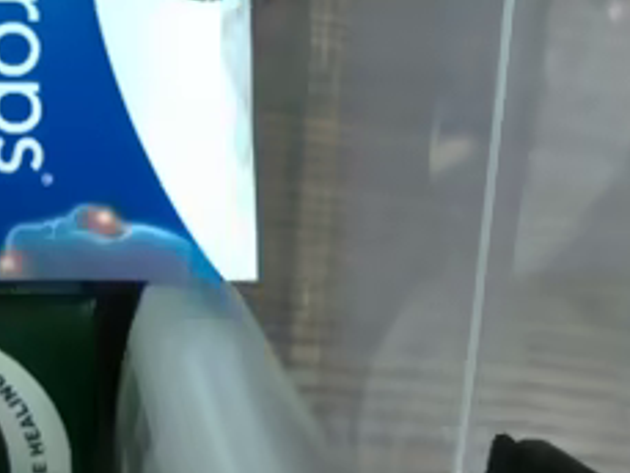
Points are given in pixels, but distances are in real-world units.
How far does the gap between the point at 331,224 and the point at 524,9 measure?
0.185ft

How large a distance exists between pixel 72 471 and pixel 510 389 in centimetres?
10.1

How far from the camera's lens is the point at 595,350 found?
0.208 meters

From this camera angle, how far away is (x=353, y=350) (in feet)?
0.635

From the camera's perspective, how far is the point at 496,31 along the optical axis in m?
0.180

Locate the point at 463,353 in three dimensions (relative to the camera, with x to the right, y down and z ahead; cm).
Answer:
(3.0, 2.4, 20.0)

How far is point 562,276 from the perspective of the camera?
7.88 inches

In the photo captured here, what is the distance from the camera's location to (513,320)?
0.658 feet

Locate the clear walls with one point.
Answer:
(590, 70)

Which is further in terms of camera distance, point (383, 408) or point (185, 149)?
point (383, 408)

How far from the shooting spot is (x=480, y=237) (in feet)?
0.632

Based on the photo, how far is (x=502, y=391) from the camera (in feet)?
0.674

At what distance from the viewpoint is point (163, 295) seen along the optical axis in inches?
5.53

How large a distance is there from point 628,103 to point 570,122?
1.3cm

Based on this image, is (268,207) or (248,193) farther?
(268,207)

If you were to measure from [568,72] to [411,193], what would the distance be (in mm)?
39

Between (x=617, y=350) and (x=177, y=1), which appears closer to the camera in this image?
(x=177, y=1)

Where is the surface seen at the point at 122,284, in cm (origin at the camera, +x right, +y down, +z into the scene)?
(-3.1, 0.8, 14.1)
